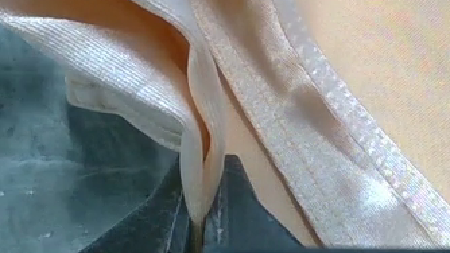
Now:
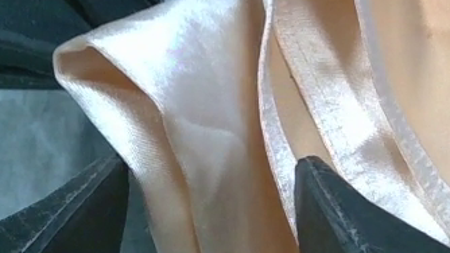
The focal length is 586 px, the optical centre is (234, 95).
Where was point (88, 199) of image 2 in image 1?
on the gripper
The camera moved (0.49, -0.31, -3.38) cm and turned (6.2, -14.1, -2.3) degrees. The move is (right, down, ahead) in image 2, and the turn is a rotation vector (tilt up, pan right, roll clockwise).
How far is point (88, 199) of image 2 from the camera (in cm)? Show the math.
Match in image 1: it moves with the camera, so can't triangulate
Depth by eye ≈ 11.2 cm
